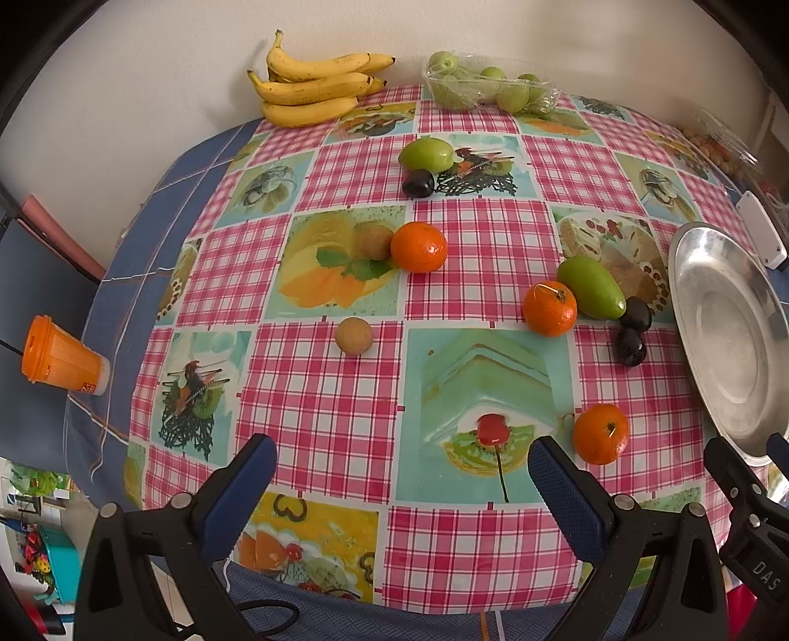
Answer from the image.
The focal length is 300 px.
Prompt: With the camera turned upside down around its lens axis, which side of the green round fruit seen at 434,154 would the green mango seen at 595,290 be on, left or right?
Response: Left.

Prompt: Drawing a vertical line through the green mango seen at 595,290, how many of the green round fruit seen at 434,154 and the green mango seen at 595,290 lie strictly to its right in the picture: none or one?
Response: None.

